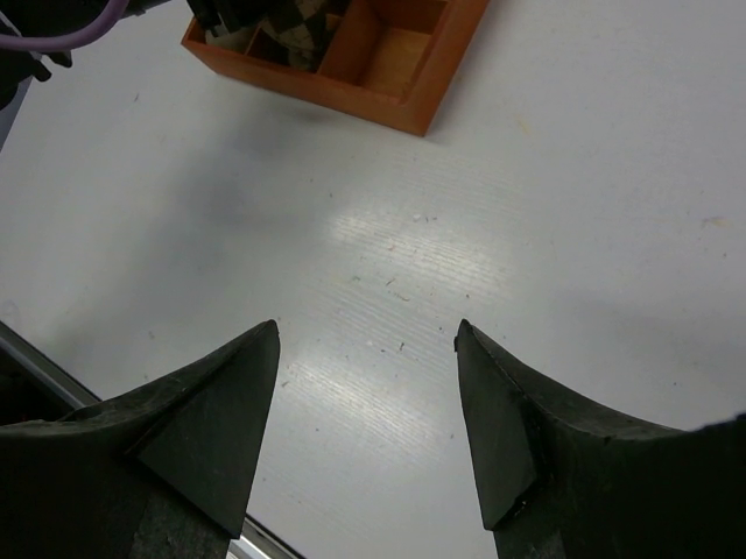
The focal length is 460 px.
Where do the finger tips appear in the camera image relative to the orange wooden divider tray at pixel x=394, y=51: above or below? below
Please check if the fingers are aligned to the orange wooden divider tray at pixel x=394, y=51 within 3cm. no
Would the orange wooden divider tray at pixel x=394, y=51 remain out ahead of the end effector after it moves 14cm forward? yes
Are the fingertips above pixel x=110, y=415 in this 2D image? yes
